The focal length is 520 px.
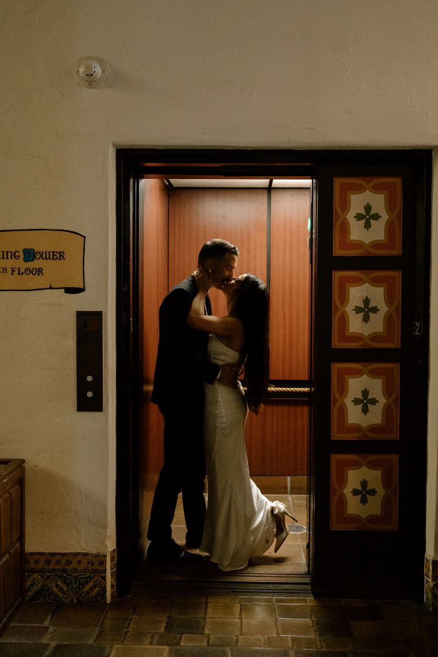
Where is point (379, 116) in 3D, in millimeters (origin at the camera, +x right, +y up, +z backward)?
(801, 1061, -2611)

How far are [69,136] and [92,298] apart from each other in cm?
82

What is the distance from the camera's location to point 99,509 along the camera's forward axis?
2.71 m

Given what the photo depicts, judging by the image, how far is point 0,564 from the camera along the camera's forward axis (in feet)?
7.91

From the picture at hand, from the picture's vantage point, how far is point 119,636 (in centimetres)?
244

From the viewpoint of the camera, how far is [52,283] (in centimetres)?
269

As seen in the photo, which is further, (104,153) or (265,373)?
(265,373)

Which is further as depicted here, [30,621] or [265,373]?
[265,373]

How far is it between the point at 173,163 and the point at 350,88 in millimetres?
969

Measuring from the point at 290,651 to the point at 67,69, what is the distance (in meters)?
2.95

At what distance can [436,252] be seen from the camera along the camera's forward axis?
2.66m

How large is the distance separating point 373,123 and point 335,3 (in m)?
0.61

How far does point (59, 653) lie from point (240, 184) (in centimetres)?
361

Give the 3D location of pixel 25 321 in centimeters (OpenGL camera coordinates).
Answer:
(-100, 4, -270)

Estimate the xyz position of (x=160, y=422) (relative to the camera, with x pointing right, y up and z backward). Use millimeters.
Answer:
(-498, -794, -4418)

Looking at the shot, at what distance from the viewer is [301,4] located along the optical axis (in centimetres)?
258

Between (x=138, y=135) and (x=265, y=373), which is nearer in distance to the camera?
(x=138, y=135)

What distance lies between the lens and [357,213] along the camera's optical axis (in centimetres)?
274

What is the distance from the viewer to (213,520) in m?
3.10

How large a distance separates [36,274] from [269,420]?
2.66 meters

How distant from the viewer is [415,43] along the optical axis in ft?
8.45
